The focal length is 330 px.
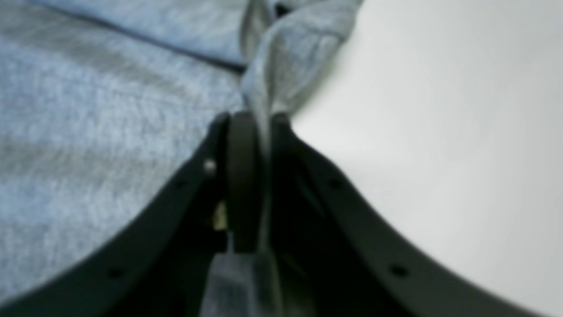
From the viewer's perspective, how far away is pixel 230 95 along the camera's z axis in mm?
125

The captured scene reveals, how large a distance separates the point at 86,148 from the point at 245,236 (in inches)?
3.00

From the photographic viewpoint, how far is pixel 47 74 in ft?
0.423

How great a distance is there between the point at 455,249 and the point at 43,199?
0.532 ft

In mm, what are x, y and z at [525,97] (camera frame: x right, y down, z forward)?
(100, -25, 142)

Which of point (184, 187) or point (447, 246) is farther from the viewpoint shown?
point (447, 246)

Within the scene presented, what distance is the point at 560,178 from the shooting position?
139mm

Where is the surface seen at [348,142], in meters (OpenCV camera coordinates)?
(0.028, -0.007, 0.141)

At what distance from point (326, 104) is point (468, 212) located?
0.234 feet

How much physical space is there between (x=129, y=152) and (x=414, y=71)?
12.1 centimetres

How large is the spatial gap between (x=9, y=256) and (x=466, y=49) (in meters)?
0.200

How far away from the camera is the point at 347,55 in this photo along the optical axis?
14.4 cm

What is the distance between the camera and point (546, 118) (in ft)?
0.463

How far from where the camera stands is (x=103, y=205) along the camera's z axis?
0.120 m

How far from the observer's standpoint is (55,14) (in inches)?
5.40

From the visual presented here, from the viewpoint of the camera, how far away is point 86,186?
0.122 meters

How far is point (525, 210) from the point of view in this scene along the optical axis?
5.44 inches

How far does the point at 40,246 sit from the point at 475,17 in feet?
0.649

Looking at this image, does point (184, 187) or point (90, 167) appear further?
point (90, 167)

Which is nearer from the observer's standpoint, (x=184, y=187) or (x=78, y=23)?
(x=184, y=187)

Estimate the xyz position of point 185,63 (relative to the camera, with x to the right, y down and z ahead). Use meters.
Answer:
(-0.039, -0.038, 0.129)
